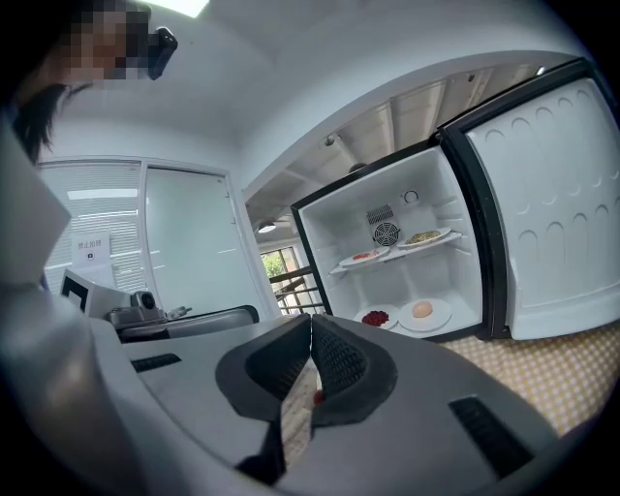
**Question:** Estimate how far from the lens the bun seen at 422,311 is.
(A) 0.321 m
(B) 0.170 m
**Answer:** A

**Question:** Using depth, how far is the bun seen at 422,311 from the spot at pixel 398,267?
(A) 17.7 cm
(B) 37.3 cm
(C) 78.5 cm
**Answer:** A

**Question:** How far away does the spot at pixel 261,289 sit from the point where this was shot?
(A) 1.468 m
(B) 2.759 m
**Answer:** A

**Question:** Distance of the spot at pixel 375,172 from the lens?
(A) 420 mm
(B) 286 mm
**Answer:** B

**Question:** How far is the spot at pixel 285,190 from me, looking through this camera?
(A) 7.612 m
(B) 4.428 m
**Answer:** B

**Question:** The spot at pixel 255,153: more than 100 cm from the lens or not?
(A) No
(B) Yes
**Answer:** B

